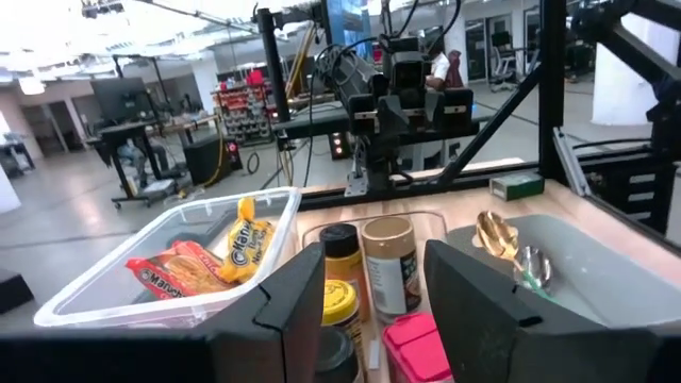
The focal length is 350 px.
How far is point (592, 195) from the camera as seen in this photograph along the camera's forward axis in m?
0.618

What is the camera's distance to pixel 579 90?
479.5cm

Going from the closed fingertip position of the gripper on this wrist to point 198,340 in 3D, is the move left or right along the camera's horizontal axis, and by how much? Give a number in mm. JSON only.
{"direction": "left", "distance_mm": 25}

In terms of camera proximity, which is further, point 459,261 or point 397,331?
point 397,331

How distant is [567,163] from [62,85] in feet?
19.211

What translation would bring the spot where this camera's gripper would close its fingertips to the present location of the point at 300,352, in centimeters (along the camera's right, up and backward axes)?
(-2.0, -1.6, 3.3)

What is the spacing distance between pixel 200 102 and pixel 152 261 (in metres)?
4.775

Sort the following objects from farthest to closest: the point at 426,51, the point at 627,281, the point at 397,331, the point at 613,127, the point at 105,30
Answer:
1. the point at 105,30
2. the point at 613,127
3. the point at 426,51
4. the point at 627,281
5. the point at 397,331

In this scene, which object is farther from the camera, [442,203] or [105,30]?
[105,30]

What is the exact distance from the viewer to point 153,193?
3.768 meters

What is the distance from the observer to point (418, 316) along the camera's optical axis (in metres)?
0.280

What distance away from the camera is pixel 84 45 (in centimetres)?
424.0

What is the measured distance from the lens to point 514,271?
0.405m

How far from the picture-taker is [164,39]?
4.316 m

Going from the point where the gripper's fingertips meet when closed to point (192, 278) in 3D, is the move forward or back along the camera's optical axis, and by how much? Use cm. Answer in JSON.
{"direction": "forward", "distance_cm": 23.2}

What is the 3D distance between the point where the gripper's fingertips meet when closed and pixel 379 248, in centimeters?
25.5

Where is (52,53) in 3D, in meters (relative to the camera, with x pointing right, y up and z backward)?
(-3.637, 1.777, -4.263)

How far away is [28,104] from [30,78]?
39.5 cm

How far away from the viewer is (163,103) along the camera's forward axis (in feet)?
14.434

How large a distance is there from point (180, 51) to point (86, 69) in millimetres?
1262

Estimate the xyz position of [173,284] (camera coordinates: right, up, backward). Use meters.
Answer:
(-0.165, -0.087, -0.334)

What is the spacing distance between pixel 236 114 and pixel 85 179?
8.136 ft

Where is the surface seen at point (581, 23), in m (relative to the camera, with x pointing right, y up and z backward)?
(0.525, 0.379, -0.750)

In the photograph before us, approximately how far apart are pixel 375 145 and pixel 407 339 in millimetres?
529

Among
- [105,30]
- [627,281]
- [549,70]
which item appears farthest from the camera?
[105,30]

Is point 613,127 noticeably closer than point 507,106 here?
No

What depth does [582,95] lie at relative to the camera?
4.663 meters
